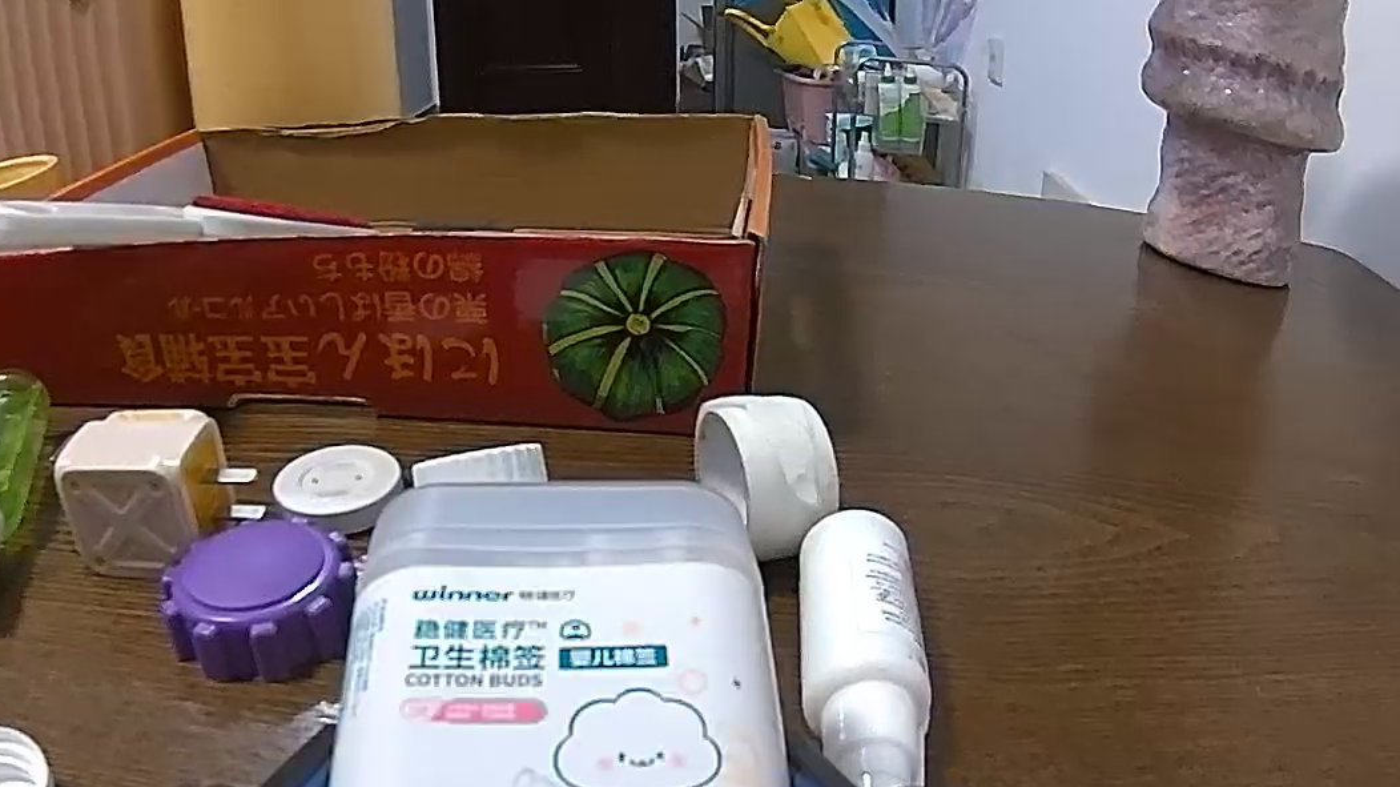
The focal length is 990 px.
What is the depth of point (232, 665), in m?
0.235
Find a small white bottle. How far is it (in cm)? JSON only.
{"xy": [865, 618], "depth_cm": 20.8}
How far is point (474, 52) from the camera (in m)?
4.334
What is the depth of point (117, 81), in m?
0.547
